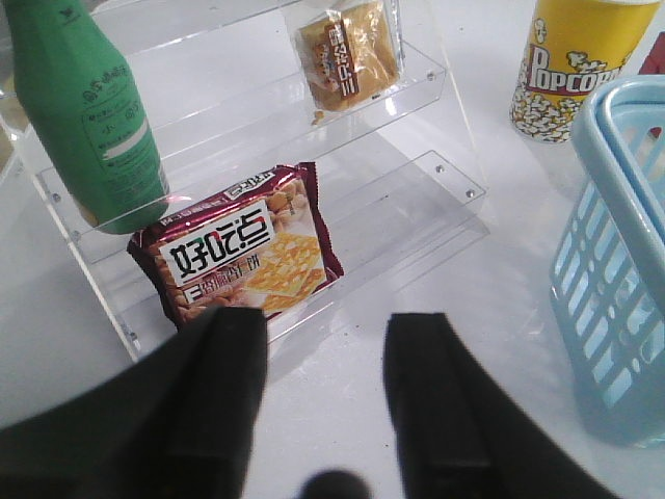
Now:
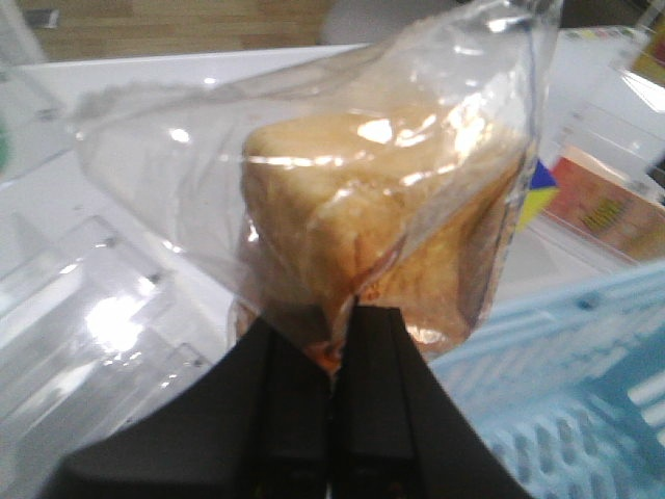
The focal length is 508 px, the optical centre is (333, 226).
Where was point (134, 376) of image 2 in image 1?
[382, 178]
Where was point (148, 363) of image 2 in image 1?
[392, 172]
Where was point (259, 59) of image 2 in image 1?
out of view
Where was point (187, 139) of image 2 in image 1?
out of view
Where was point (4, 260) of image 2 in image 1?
[299, 101]
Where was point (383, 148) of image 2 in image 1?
out of view
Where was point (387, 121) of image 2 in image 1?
out of view
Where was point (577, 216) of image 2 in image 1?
out of view
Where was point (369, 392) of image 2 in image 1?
on the gripper
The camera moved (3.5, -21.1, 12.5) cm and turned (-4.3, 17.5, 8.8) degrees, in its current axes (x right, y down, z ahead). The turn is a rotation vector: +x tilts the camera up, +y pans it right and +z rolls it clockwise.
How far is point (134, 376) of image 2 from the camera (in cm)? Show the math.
Match in image 1: (382, 178)
Lens distortion: small
Corrected for the turn = (382, 178) rotated by (4.3, -17.5, -8.8) degrees = (214, 143)
Shift in y = 143 - 376 = -233 px
Pixels from centre = 143 - 226 = -83 px
Depth = (focal length * move down - pixels from centre * move ahead) / shift = (508 * (-21.1) - (-83) * 12.5) / (-233) = (-10718.8 - (-1037.5)) / (-233) = -9681.3 / (-233) = 41.6 cm
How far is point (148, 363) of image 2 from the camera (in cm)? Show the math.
Match in image 1: (392, 172)
Lens distortion: small
Corrected for the turn = (392, 172) rotated by (4.3, -17.5, -8.8) degrees = (223, 135)
Shift in y = 135 - 363 = -228 px
Pixels from centre = 135 - 226 = -91 px
Depth = (focal length * move down - pixels from centre * move ahead) / shift = (508 * (-21.1) - (-91) * 12.5) / (-228) = (-10718.8 - (-1137.5)) / (-228) = -9581.3 / (-228) = 42.0 cm
